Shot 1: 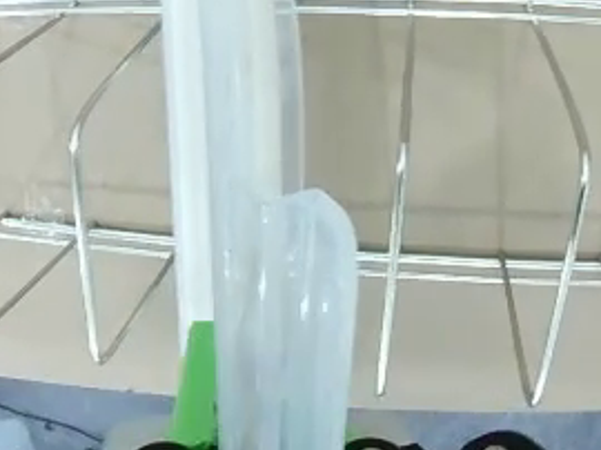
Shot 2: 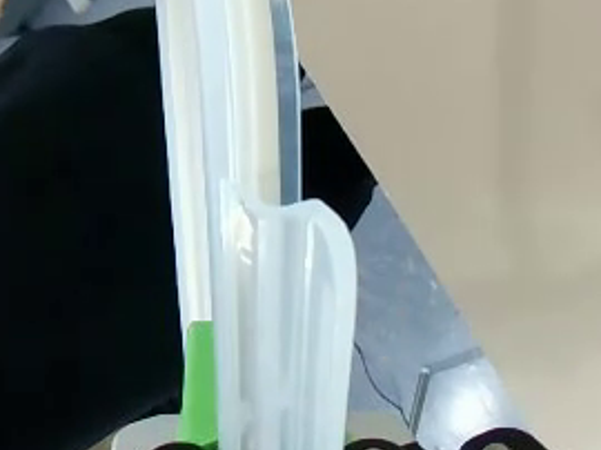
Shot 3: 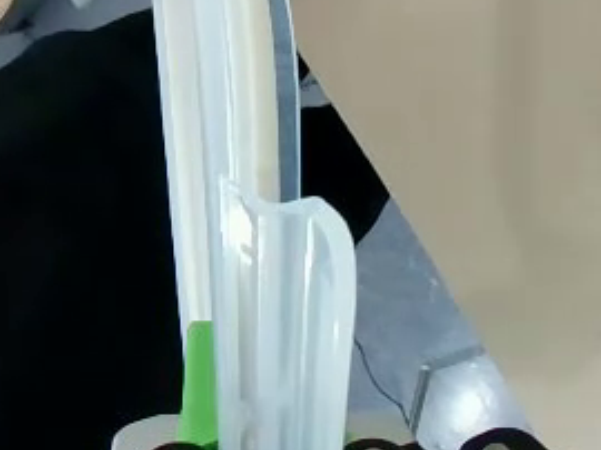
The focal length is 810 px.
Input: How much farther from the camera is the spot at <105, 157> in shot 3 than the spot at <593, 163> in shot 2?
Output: 5.2 inches.
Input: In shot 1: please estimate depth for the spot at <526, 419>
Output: 54.8 inches.
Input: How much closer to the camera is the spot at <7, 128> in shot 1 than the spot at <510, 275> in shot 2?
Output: 9.0 inches.
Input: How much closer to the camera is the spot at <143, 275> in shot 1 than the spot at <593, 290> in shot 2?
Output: 7.1 inches.
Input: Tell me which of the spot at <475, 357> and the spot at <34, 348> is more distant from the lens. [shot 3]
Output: The spot at <475, 357>.
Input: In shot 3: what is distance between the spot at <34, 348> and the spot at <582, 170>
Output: 14.0 inches.
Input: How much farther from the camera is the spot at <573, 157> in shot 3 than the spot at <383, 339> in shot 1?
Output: 6.0 inches.
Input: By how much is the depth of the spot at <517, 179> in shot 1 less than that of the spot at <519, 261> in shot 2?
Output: 9.2 inches.
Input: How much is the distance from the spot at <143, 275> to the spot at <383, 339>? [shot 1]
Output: 3.6 inches.
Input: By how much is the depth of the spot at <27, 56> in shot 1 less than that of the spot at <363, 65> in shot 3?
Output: 9.4 inches.
